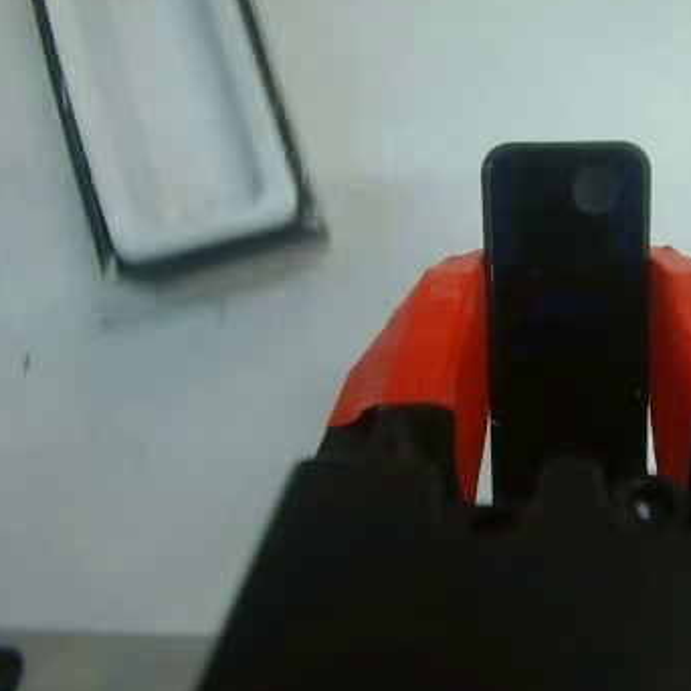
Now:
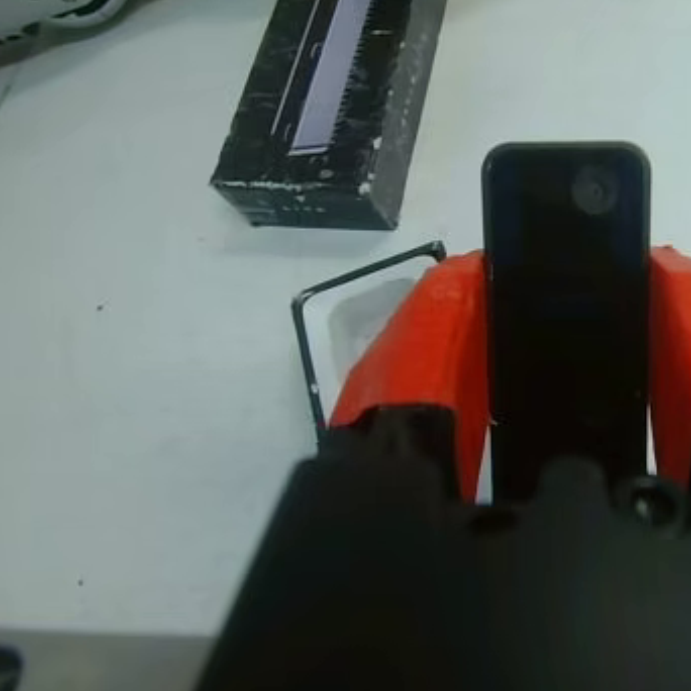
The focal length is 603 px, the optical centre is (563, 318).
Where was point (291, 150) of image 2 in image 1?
out of view
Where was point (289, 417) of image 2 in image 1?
[13, 40]
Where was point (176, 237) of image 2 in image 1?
out of view
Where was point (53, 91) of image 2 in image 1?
out of view
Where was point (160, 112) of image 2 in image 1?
out of view
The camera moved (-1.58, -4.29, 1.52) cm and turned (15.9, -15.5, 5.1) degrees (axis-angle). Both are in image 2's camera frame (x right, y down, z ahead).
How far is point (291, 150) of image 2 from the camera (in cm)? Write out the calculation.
In image 1: out of view, so can't triangulate
Depth ≈ 19.4 cm
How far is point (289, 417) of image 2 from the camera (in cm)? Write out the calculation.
In image 1: (13, 40)
Lens distortion: too large to triangulate
Depth ≈ 18.6 cm
